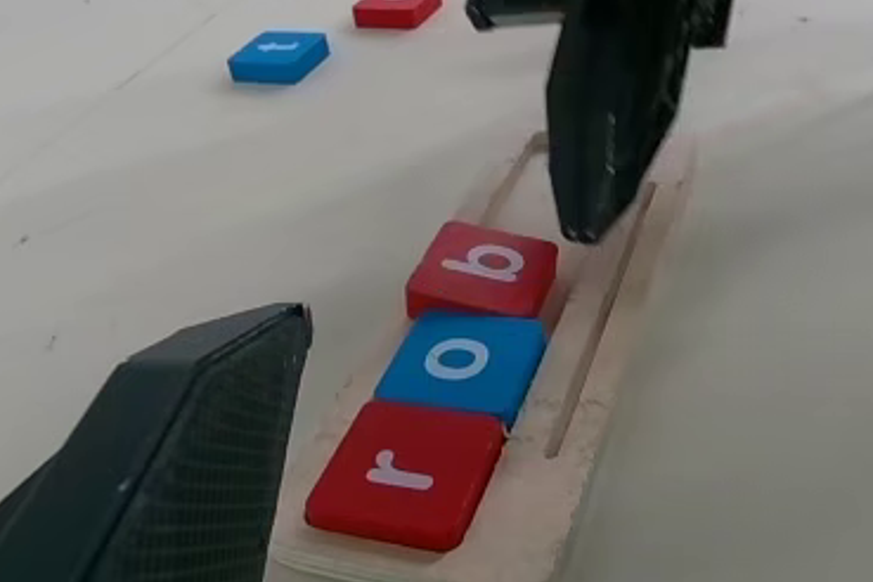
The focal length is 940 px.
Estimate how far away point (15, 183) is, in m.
0.325
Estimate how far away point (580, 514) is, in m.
0.183
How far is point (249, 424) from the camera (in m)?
0.084
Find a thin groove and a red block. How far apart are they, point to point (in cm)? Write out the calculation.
Thin groove: pixel (625, 256), depth ≈ 22.9 cm
Red block: pixel (405, 479), depth ≈ 17.4 cm
Offset across the image ≈ 6.2 cm
Depth offset = 22.9 - 17.4 = 5.5 cm
Straight-line distance = √(offset across the image² + depth offset²) = √(6.2² + 5.5²) = 8.3 cm
